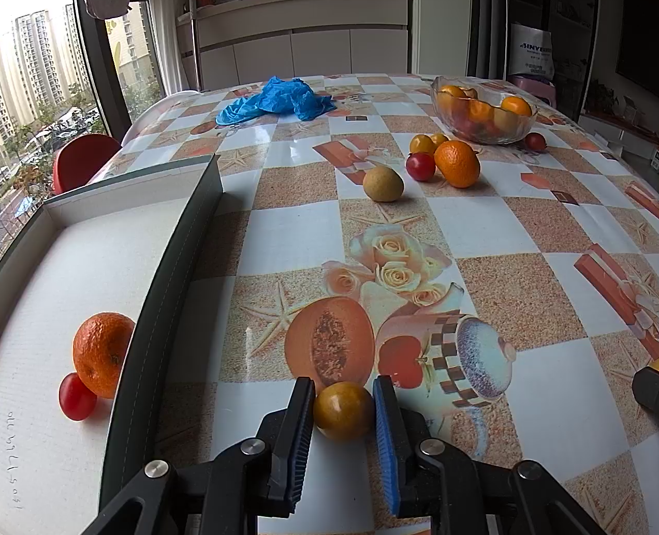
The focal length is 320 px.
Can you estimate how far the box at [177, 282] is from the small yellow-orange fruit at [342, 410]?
Approx. 113 mm
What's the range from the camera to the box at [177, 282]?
Approx. 159 mm
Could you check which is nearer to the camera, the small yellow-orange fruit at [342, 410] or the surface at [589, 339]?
The small yellow-orange fruit at [342, 410]
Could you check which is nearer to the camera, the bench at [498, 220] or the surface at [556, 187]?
The bench at [498, 220]
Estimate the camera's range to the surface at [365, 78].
Approx. 538 mm
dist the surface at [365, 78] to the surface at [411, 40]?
Approx. 1136 mm
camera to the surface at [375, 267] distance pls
Approx. 173 mm
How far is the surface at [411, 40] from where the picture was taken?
Approx. 1279 mm
